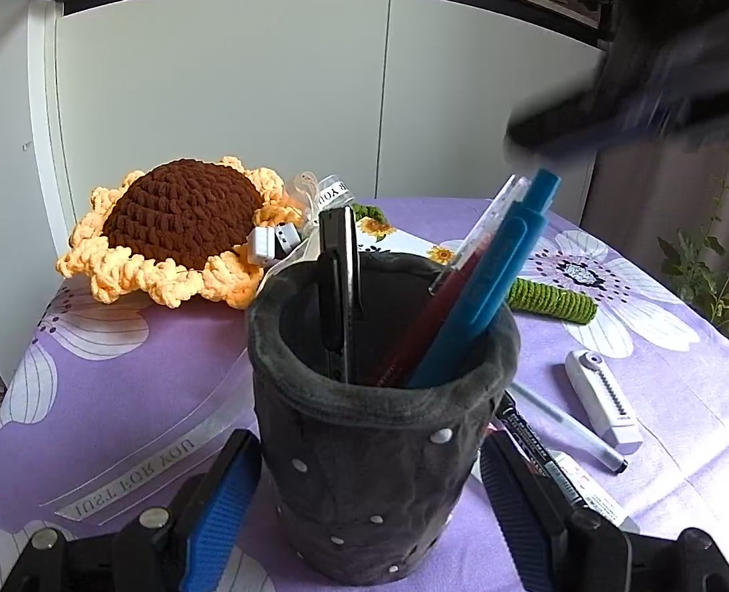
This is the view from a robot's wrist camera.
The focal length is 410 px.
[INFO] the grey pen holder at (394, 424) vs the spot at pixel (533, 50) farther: spot at pixel (533, 50)
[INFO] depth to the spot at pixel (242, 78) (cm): 52
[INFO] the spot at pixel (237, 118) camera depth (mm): 555
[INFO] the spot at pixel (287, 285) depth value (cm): 11
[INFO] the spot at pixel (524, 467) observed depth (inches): 3
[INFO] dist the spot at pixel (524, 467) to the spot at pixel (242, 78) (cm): 61
